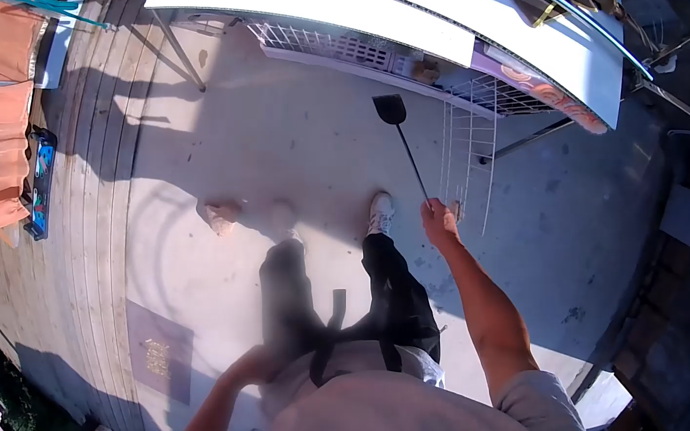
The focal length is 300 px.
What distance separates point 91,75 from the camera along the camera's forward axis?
0.955 m

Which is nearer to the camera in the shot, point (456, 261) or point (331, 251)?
point (456, 261)

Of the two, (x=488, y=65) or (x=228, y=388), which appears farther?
(x=488, y=65)

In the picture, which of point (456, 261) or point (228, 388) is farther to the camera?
point (456, 261)

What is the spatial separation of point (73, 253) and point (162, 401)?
4.365 ft

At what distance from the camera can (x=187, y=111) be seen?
117.4 centimetres

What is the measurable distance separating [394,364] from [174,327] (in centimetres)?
157.7

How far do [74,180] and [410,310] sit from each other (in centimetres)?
162.6

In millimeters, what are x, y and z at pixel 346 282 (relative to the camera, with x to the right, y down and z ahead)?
(10, 312, 1388)

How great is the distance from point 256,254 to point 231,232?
0.167m

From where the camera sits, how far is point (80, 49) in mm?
900

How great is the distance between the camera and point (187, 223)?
51.08 inches

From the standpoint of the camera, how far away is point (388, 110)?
814 mm

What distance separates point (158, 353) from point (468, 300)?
1.946m

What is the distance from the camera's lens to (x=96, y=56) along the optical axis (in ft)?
3.070

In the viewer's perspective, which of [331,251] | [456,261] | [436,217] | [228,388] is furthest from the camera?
[331,251]

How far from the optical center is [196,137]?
1215 millimetres

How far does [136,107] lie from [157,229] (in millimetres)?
626

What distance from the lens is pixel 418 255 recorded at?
4.401 feet

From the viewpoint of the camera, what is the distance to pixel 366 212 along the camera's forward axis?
1.309 metres

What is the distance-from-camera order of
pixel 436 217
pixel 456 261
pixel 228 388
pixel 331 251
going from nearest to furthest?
pixel 228 388
pixel 456 261
pixel 436 217
pixel 331 251

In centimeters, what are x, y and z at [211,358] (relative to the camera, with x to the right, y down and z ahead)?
(-80.8, 89.6, 157.8)

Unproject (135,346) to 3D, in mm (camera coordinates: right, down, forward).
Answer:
(-1402, 909, 1541)
